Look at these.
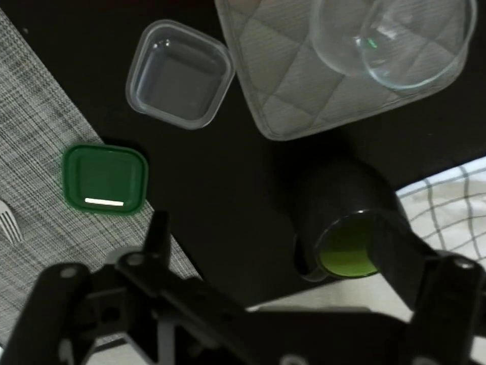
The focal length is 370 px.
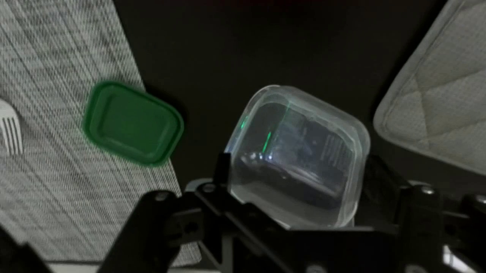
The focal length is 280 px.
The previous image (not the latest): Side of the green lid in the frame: left.
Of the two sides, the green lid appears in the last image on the left.
